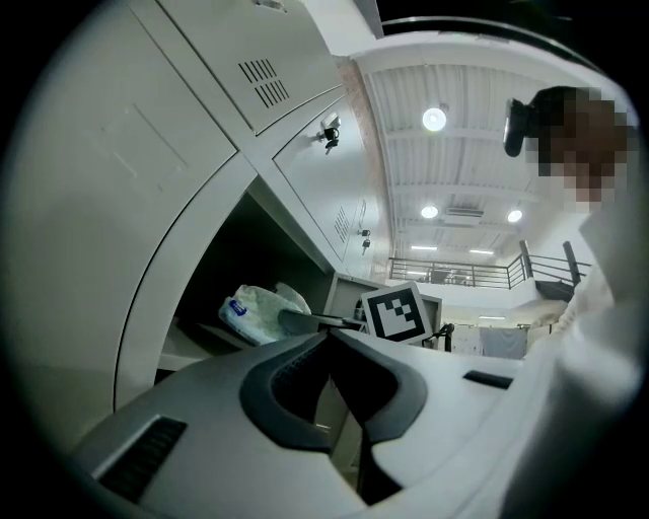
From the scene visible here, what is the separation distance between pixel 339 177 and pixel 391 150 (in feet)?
13.748

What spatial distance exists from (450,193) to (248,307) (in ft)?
17.128

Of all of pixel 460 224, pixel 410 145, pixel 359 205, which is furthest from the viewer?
pixel 460 224

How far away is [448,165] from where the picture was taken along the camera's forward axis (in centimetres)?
290.6

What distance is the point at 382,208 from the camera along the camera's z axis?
11.112 feet

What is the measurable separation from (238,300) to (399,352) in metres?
0.222

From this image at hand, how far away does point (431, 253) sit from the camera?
510.1 cm

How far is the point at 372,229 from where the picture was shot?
65.6 cm

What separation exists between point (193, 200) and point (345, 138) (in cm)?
38.7

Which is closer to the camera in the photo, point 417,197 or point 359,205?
point 359,205

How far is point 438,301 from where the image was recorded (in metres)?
0.303

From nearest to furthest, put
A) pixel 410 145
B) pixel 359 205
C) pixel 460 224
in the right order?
pixel 359 205 → pixel 410 145 → pixel 460 224

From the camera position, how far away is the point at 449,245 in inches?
193.04

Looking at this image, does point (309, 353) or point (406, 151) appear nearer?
point (309, 353)

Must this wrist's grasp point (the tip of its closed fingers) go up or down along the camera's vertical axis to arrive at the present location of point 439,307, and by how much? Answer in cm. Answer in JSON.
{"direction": "down", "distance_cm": 6.1}

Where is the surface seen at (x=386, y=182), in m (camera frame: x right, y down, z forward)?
(1.743, -2.181, 4.003)

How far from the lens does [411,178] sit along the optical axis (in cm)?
374.6

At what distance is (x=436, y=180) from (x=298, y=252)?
4.951 metres

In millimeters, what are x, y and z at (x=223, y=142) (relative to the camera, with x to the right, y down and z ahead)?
(-92, -103, 102)

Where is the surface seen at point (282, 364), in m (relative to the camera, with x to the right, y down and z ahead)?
(-0.020, 0.049, 0.061)

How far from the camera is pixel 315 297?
0.327 m

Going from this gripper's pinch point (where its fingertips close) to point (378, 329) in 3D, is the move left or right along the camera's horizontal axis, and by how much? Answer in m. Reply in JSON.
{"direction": "right", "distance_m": 0.046}

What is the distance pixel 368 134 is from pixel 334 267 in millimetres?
2901

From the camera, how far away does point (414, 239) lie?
5.332m

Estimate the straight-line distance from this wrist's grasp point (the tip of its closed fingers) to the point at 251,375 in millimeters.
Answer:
71

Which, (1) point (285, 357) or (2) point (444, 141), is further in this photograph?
(2) point (444, 141)

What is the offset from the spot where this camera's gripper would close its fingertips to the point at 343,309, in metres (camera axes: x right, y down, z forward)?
(0.027, 0.056, 0.204)
